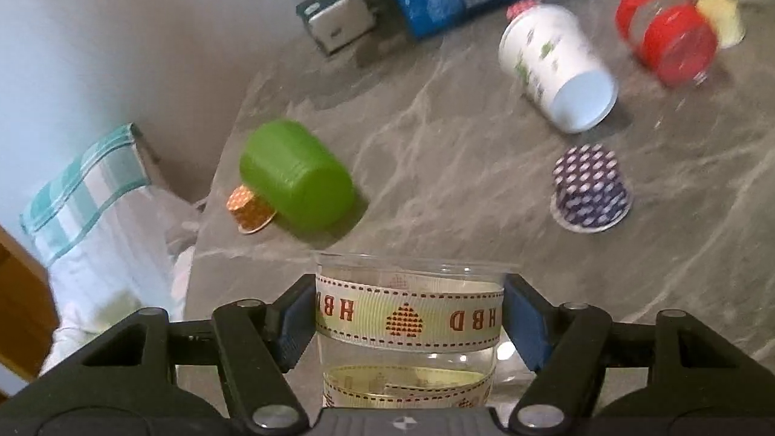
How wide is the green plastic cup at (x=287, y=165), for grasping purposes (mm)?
about 61 mm

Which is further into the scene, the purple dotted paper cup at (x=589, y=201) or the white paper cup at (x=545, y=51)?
the white paper cup

